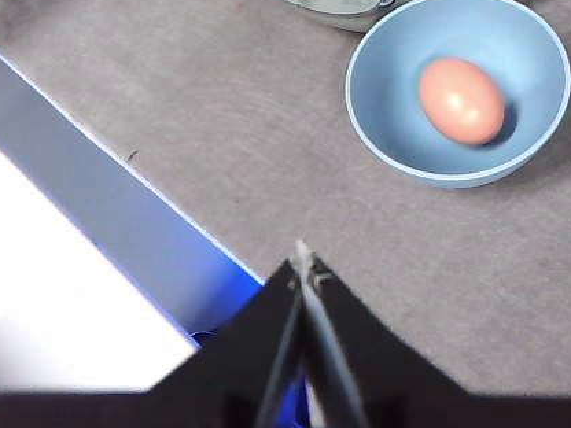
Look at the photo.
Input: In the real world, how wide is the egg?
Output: ~2.3 in
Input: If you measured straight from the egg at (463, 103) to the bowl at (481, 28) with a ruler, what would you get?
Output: ~2.1 in
